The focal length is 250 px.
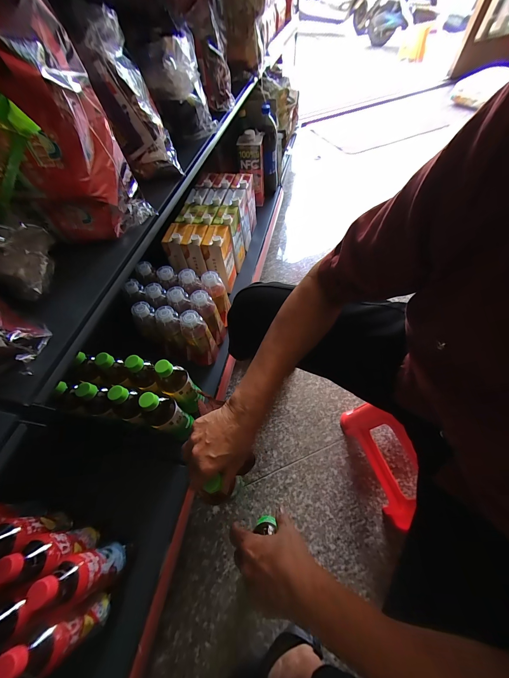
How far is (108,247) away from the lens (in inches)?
15.33

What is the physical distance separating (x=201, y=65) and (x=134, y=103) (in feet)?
0.898

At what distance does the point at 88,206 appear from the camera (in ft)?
1.131

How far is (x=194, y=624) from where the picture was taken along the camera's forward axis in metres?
0.582

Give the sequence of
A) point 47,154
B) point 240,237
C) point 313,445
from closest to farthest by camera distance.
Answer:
point 47,154
point 313,445
point 240,237

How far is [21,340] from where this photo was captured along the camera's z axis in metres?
0.269

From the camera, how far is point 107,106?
15.40 inches

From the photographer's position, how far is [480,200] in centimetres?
17.4

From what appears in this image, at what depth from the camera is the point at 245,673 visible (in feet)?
1.743

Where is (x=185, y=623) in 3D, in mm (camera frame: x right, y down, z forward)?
(-161, 661, 584)

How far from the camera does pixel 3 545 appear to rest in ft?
1.351

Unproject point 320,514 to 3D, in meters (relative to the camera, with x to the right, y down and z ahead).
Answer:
(0.173, 0.461, 0.659)

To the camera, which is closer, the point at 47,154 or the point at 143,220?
the point at 47,154

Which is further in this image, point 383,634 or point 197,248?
point 197,248

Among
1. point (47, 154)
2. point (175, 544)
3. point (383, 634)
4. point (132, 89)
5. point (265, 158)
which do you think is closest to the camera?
point (383, 634)

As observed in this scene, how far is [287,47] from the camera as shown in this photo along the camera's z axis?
1.465 metres

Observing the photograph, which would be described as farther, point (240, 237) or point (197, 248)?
point (240, 237)

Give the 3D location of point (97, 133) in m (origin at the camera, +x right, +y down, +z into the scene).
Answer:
(-0.205, -0.268, 0.328)

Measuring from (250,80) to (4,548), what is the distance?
1.282m

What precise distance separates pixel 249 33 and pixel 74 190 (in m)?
0.809

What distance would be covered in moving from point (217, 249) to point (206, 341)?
28.7 cm

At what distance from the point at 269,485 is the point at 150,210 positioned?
2.341 ft

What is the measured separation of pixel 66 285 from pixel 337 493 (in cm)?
77.1
